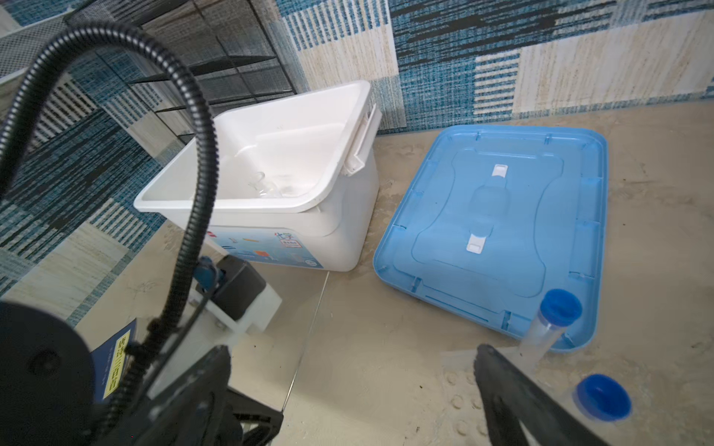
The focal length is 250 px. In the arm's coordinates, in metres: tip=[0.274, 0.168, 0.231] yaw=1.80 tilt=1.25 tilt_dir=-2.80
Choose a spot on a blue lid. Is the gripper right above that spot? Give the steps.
Blue lid: at (603, 398)
Spot straight below the gripper: (421, 433)
Error right in the picture ~ 0.097 m
Error up in the picture ~ -0.006 m (as if seen from straight overhead; perspective puts the point's pixel above the landing spot)
Picture right, in the arm's axes = (cos(yaw), sin(yaw)) = (cos(1.80), sin(1.80)) = (-0.227, 0.974)
Picture up, in the arm's axes = (-sin(yaw), cos(yaw)) = (-0.974, -0.227)
Move = error right * picture right + error up * picture up = 0.097 * (-0.227, 0.974) + (-0.006) * (-0.974, -0.227) = (-0.016, 0.096) m
Target = tip + move = (0.274, 0.168) + (-0.016, 0.096) = (0.258, 0.264) m
Distance to move = sqrt((-0.016)**2 + 0.096**2) = 0.097 m
Lined up (within 0.02 m)? 0.097 >= 0.02, so no
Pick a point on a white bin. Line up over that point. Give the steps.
White bin: at (303, 138)
Spot straight below the gripper: (421, 433)
Error right in the picture ~ -0.125 m
Error up in the picture ~ 0.393 m
Picture right, in the arm's axes = (cos(yaw), sin(yaw)) = (cos(1.80), sin(1.80)) = (-0.227, 0.974)
Picture up, in the arm's axes = (-sin(yaw), cos(yaw)) = (-0.974, -0.227)
Move = error right * picture right + error up * picture up = -0.125 * (-0.227, 0.974) + 0.393 * (-0.974, -0.227) = (-0.354, -0.211) m
Target = tip + move = (0.274, 0.168) + (-0.354, -0.211) = (-0.080, -0.043) m
Distance to move = sqrt((-0.354)**2 + (-0.211)**2) = 0.412 m
Lined up to begin with (within 0.02 m)? 0.412 >= 0.02, so no
